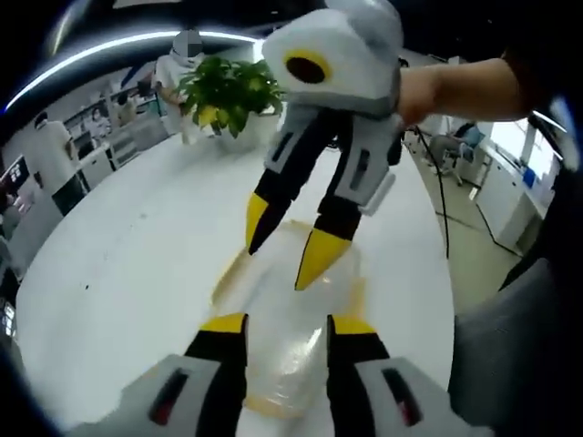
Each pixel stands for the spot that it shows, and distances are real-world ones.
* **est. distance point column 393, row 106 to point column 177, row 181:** 50.9 centimeters
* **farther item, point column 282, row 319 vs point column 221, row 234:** point column 221, row 234
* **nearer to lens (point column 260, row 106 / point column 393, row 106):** point column 393, row 106
